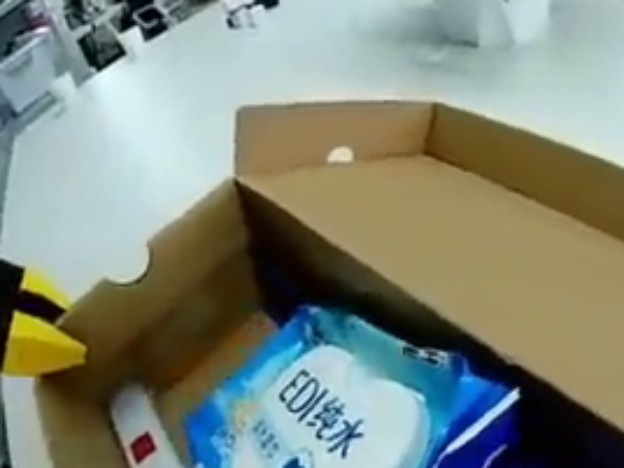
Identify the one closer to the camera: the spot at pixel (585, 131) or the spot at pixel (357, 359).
the spot at pixel (357, 359)

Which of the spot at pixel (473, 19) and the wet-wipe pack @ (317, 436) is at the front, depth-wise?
the wet-wipe pack @ (317, 436)

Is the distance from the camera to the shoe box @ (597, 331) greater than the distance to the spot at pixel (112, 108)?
no

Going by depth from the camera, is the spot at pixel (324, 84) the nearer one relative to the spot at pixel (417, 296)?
no

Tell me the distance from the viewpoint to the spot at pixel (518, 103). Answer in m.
0.397 meters

